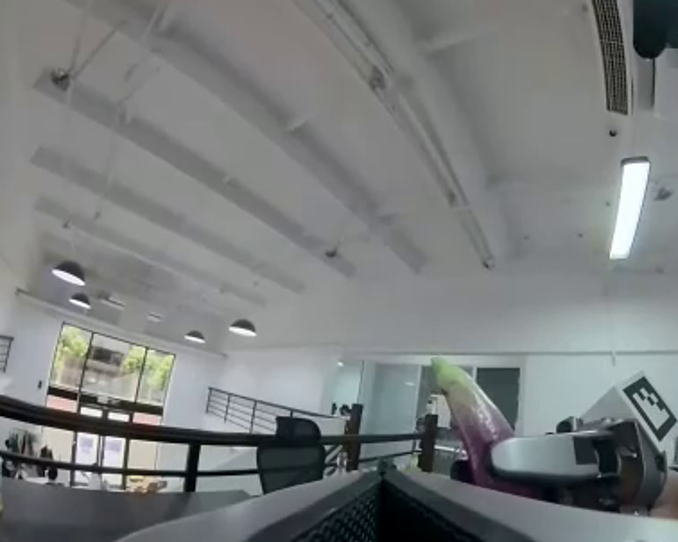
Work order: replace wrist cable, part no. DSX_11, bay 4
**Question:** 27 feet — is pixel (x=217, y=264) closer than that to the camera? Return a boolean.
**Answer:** true

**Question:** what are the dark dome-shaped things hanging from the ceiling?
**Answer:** pendant lamps

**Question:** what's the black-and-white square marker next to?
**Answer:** the grey gripper

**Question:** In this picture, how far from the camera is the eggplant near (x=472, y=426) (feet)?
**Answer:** 0.5 feet from the camera.

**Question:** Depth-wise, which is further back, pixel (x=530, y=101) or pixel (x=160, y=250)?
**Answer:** I'd go with pixel (x=160, y=250).

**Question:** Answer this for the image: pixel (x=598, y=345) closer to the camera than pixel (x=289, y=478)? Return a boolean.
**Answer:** false

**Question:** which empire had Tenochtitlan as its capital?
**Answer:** the Aztec Empire

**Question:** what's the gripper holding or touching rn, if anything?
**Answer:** a purple and green eggplant-like object

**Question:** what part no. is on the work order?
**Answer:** The part number is DSX_11.

